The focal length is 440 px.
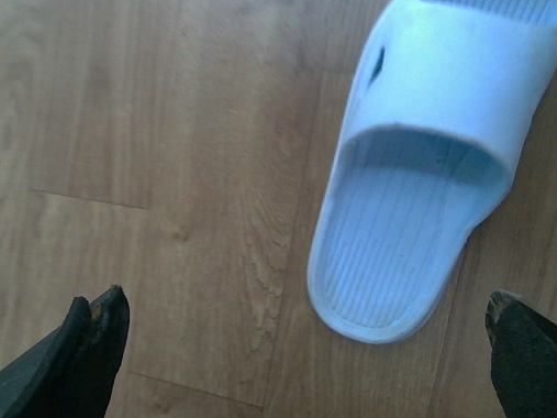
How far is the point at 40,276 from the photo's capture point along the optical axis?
33.0cm

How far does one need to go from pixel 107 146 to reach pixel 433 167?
223mm

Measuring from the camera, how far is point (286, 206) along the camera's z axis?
0.947 ft

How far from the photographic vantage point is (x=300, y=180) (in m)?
0.285

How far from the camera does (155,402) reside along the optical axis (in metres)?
0.318

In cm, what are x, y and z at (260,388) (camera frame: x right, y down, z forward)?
(-1.2, 12.4, 30.2)

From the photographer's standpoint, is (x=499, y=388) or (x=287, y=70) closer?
(x=499, y=388)

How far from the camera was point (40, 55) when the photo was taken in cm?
32.2

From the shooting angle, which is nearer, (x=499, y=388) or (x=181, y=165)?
(x=499, y=388)

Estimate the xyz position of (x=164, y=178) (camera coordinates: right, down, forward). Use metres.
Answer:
(-0.081, -0.021, 0.306)

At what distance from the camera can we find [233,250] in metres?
0.299

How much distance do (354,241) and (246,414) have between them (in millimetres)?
146

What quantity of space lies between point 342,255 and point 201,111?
13.5cm

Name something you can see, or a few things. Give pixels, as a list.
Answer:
- slide [439,138]

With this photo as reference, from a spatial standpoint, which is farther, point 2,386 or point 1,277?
point 1,277

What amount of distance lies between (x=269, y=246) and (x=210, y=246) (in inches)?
1.66

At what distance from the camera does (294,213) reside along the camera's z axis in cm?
28.8

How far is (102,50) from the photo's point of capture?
1.023ft
